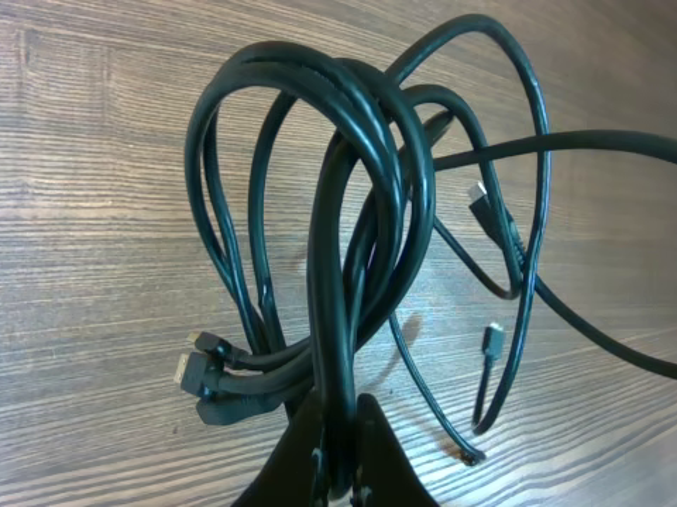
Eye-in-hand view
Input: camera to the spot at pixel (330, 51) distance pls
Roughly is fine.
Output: 0.32 metres.
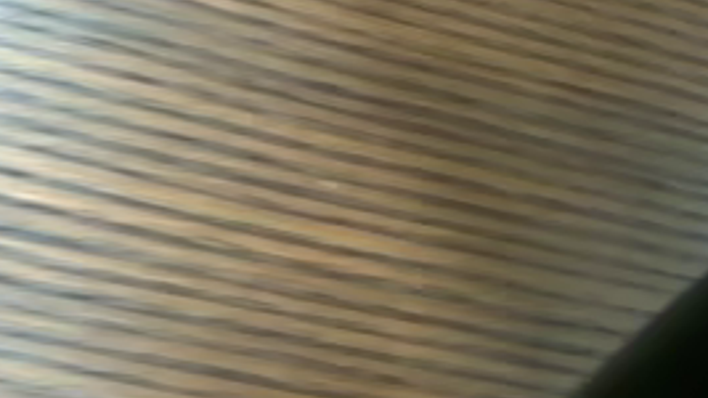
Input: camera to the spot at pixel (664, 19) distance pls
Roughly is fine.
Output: 0.10 metres.
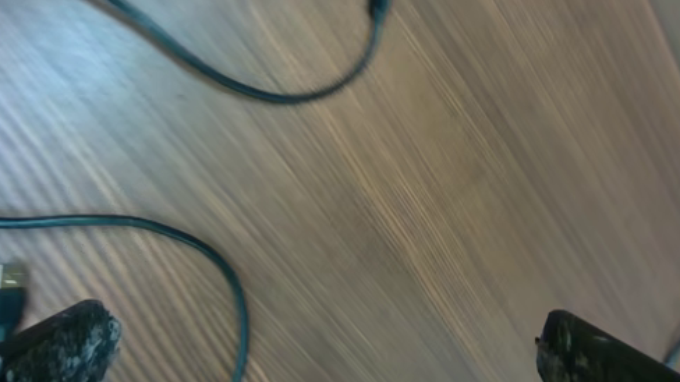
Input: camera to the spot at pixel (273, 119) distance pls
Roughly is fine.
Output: 0.29 metres.
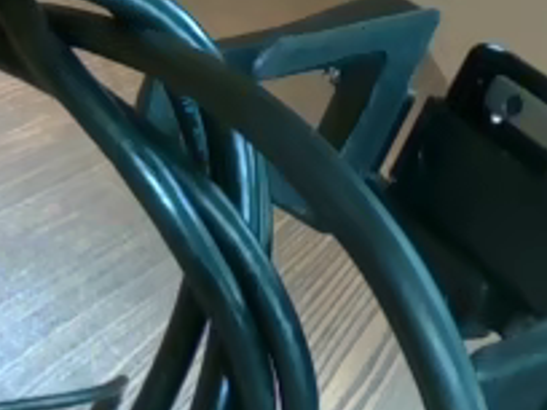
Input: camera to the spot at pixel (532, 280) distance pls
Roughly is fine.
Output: 0.20 metres.
